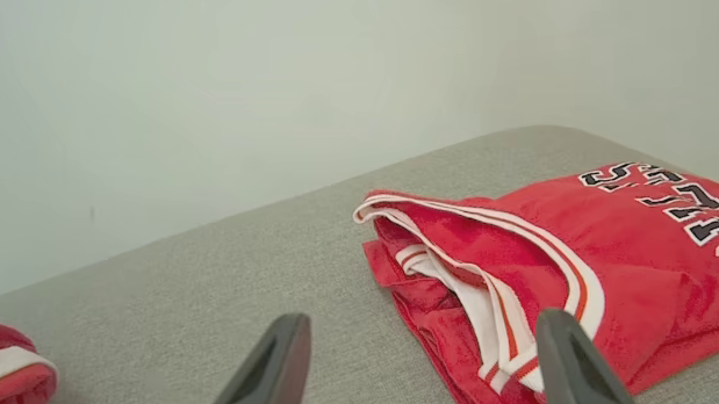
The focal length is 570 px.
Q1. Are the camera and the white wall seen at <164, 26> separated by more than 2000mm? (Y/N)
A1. N.

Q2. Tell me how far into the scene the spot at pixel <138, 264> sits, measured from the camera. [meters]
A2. Roughly 0.46m.

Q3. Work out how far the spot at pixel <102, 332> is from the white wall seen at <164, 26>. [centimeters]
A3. Roughly 36cm.

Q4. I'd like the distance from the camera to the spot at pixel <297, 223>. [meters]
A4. Roughly 0.45m.

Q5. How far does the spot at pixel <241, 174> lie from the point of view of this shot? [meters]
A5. Roughly 0.68m.

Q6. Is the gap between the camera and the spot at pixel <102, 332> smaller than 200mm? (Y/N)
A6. N.

